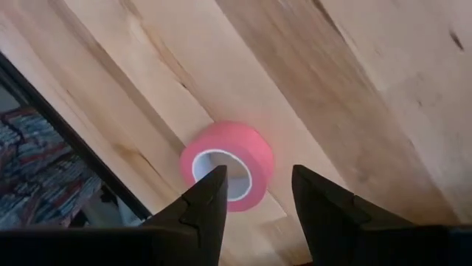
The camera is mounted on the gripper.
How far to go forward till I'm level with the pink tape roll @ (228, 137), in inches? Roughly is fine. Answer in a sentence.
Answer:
The axial distance from the jaws to the pink tape roll @ (228, 137) is 2 inches.
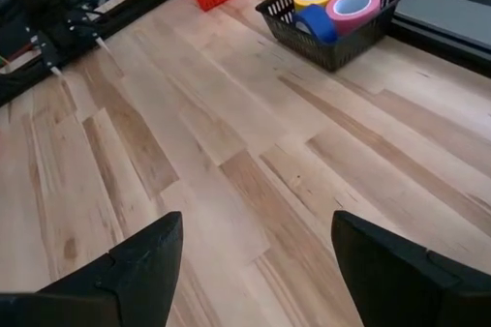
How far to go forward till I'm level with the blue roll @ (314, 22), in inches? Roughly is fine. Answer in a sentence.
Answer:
The axial distance from the jaws to the blue roll @ (314, 22) is 12 inches.
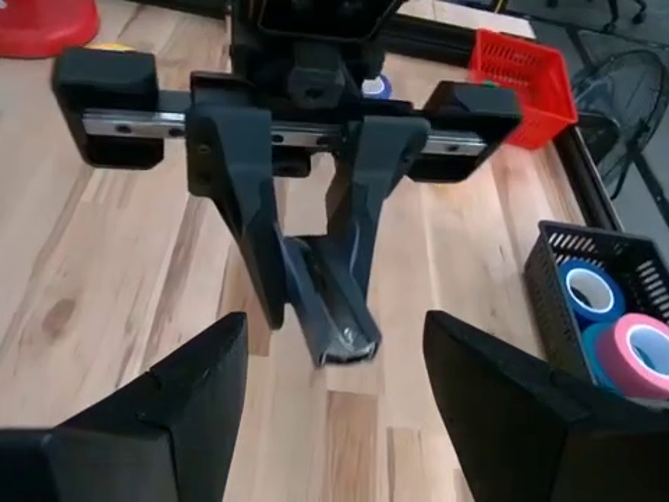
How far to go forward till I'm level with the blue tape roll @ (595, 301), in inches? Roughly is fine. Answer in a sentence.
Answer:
The axial distance from the jaws to the blue tape roll @ (595, 301) is 10 inches.
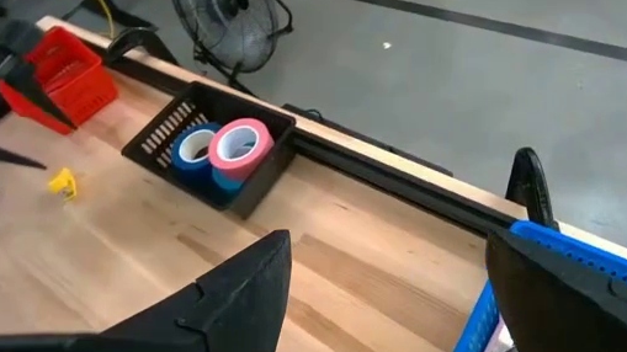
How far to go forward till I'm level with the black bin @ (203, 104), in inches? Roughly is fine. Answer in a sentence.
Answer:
The axial distance from the jaws to the black bin @ (203, 104) is 14 inches.
